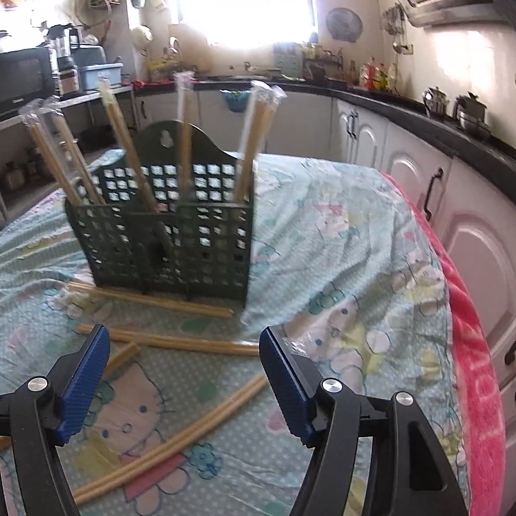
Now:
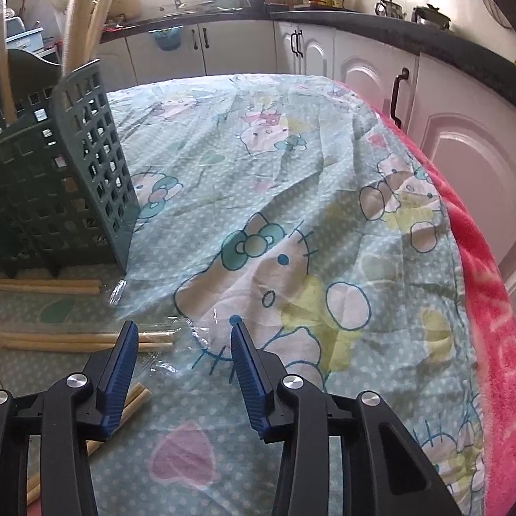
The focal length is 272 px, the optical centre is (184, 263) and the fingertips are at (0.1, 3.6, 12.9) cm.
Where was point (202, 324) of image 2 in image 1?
[300, 342]
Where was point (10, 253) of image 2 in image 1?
[153, 276]
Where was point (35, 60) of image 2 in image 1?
[208, 141]
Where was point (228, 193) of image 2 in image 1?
[310, 266]
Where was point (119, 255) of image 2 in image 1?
[247, 295]
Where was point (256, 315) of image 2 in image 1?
[328, 340]
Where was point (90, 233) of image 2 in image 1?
[233, 277]
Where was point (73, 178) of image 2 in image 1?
[244, 243]
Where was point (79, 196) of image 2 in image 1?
[242, 253]
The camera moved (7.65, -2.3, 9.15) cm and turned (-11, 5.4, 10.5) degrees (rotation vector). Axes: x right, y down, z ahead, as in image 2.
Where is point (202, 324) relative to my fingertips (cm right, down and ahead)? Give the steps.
In image 1: (300, 342)
Lens distortion: too large to triangulate
Depth ≈ 13.9 cm
Right of the camera = (x - centre x) · depth / focal length = (202 - 184) · 13.9 / 272 = 0.9 cm
Down from the camera = (y - centre y) · depth / focal length = (324 - 263) · 13.9 / 272 = 3.1 cm
Offset = (right, down, depth) - fingertips = (0.9, 3.1, 13.9) - (0.1, 3.6, 12.9) = (0.8, -0.5, 1.0) cm
If I closed now, would that point be between the fingertips? maybe
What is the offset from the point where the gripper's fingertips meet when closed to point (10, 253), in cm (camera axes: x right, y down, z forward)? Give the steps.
In image 1: (153, 276)
Lens distortion: too large to triangulate
Depth ≈ 17.7 cm
Right of the camera ≈ -13.4 cm
Down from the camera ≈ -0.7 cm
Offset = (right, down, depth) - fingertips = (-13.4, -0.7, 17.7) - (0.1, 3.6, 12.9) = (-13.5, -4.3, 4.8) cm
If I closed now, would that point be between the fingertips? no
